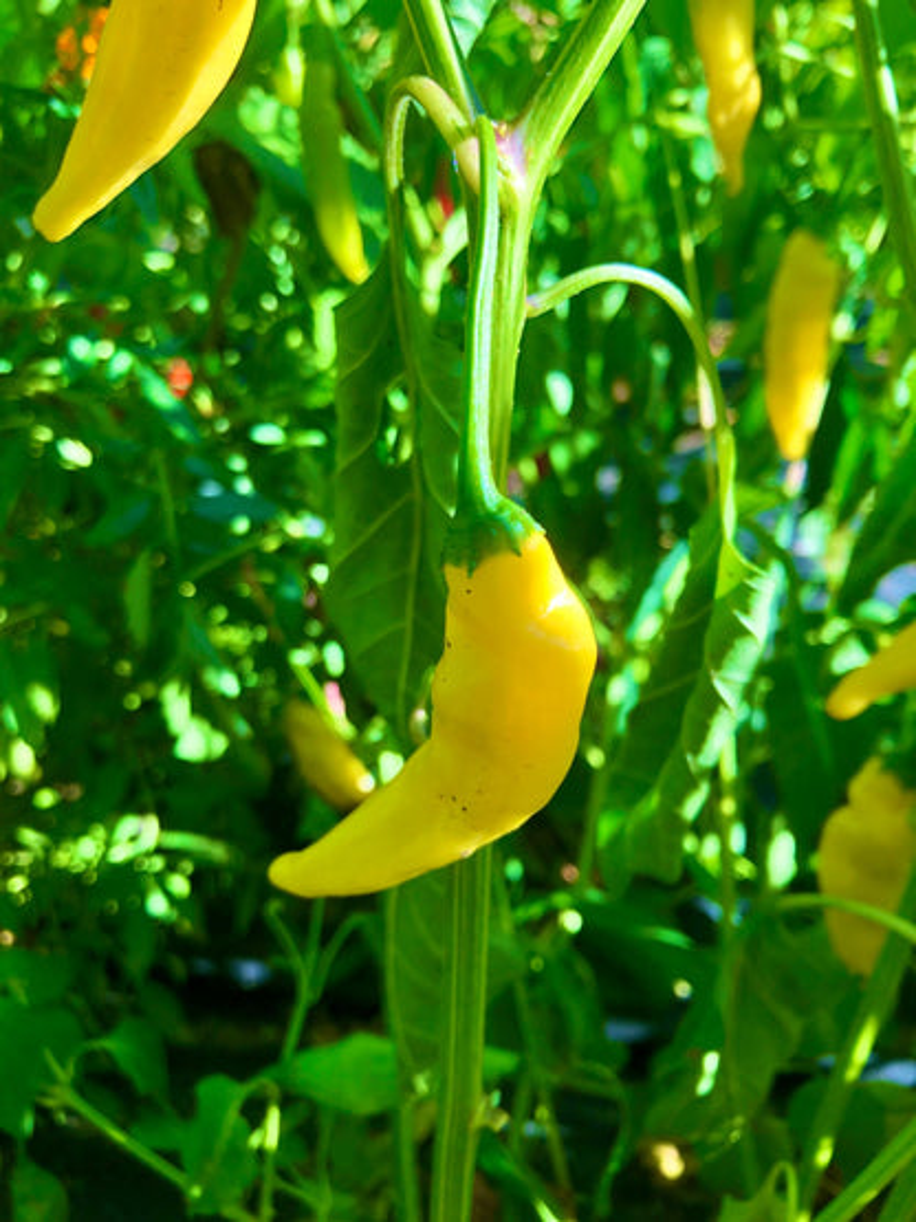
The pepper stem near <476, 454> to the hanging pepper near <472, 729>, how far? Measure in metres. 0.042
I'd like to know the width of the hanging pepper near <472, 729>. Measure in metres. 0.022
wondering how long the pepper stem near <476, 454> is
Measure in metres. 0.066
